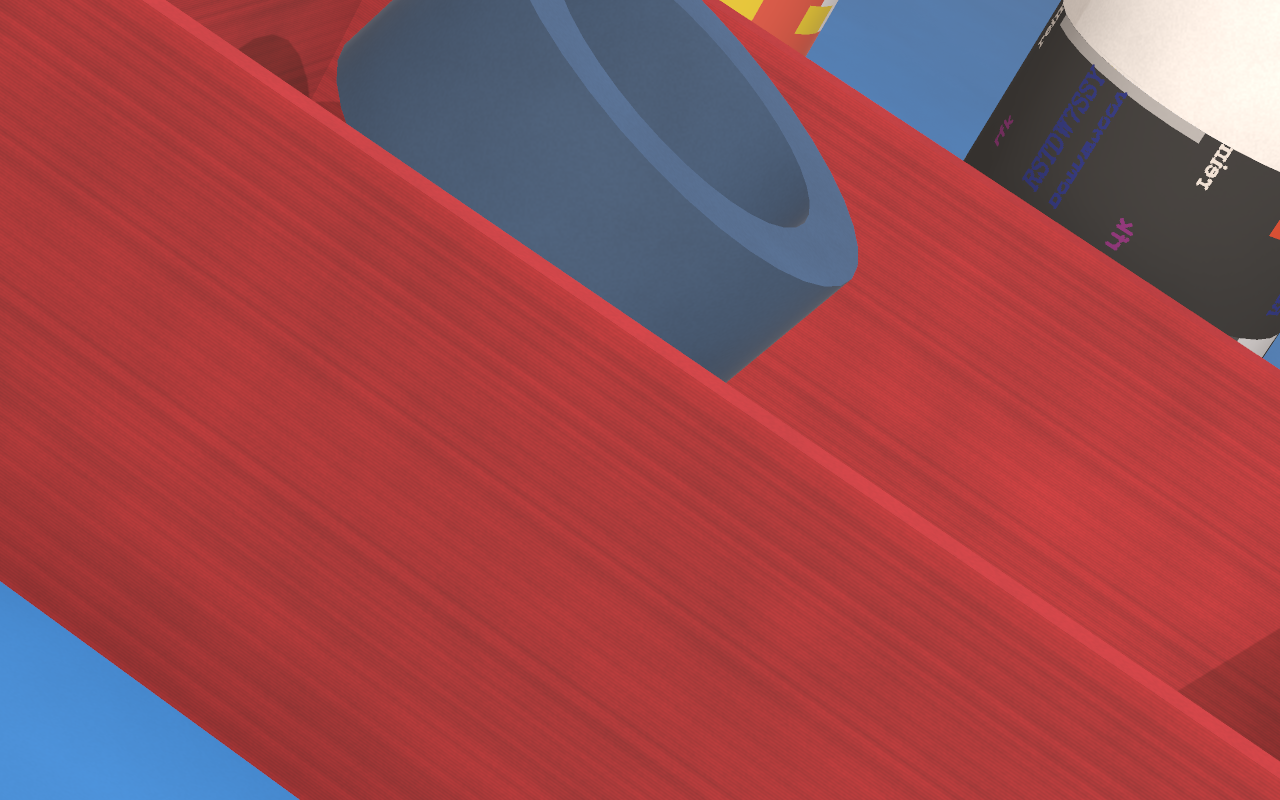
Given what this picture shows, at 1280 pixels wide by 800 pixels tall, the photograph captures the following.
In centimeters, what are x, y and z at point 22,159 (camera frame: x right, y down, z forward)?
(-11.7, -4.6, 62.6)

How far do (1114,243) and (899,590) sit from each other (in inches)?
8.19

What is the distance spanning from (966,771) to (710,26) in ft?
0.667

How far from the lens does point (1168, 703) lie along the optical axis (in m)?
0.570

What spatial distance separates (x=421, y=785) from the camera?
0.628 meters

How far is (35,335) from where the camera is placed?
0.635 meters

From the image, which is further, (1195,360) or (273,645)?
(1195,360)

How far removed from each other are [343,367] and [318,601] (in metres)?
0.047

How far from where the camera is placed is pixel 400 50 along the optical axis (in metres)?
0.658

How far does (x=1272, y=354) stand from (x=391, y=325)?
623mm

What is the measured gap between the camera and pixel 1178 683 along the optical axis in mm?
775

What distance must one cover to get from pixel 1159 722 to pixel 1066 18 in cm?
25.6

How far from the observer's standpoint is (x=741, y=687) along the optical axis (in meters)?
0.599

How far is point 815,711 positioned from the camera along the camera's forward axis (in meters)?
0.595

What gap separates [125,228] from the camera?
24.48 inches

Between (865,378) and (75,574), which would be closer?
(75,574)

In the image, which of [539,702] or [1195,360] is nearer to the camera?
[539,702]

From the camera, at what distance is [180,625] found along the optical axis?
0.639 meters

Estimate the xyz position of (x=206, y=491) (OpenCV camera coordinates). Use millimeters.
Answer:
(-83, 17, 630)

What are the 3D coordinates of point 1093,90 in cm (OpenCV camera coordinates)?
(10.5, -7.2, 76.7)

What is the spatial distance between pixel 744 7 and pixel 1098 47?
0.398 ft
